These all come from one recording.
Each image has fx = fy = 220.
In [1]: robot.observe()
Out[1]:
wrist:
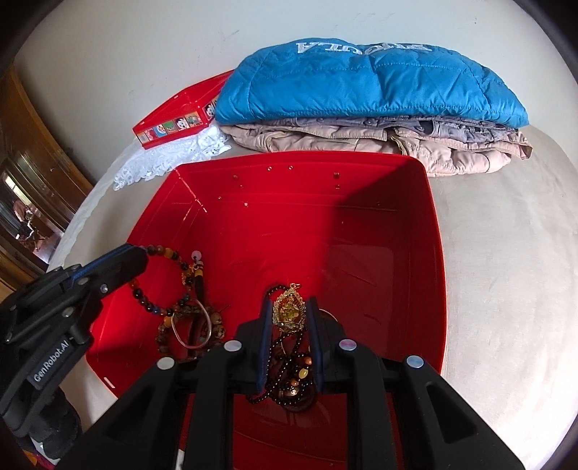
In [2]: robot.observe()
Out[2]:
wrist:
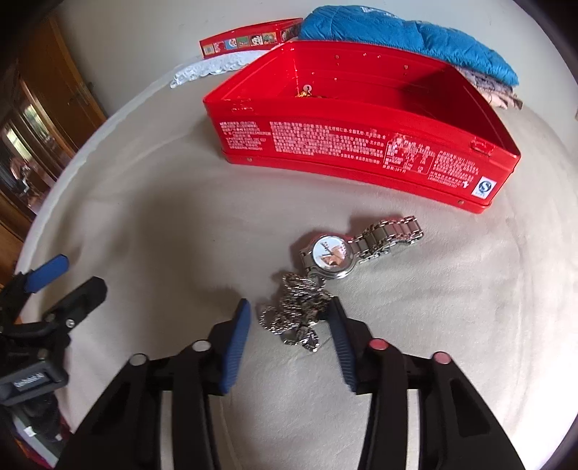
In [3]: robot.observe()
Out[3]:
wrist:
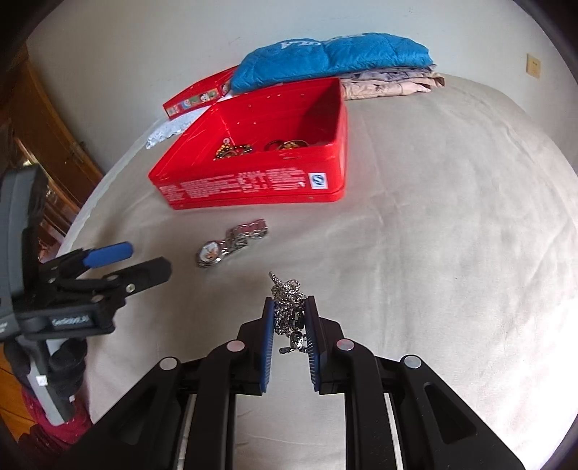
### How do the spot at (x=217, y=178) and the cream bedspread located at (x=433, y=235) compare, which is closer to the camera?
Going with the cream bedspread located at (x=433, y=235).

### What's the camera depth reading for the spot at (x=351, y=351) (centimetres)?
7.3 centimetres or so.

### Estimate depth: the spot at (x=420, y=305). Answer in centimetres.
It's about 14.5 centimetres away.

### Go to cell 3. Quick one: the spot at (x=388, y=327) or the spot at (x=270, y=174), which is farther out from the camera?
It would be the spot at (x=270, y=174).

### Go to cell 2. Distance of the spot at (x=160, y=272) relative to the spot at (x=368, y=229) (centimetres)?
It comes to 15.1 centimetres.

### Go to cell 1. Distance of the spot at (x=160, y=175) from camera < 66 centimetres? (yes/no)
yes

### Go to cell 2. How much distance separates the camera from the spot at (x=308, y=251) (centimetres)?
I'd say 13.2 centimetres.

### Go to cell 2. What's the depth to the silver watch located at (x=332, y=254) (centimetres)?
Somewhere near 12.9 centimetres.

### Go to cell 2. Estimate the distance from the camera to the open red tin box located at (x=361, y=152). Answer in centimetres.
I'd estimate 13.7 centimetres.

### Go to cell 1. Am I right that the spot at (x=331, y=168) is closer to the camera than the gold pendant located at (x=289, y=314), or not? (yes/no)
no

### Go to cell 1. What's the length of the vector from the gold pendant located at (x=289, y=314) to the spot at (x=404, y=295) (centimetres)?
It comes to 9.6 centimetres.

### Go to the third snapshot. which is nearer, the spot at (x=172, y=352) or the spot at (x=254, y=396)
Pretty sure it's the spot at (x=254, y=396).

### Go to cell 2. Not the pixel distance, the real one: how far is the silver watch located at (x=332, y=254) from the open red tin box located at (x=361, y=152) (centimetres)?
Around 7.4 centimetres.

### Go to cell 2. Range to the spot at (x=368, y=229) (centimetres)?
I'd estimate 13.3 centimetres.

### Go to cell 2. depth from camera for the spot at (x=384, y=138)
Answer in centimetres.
Looks like 12.0 centimetres.

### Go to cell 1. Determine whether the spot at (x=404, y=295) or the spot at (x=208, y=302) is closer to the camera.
Looks like the spot at (x=404, y=295).

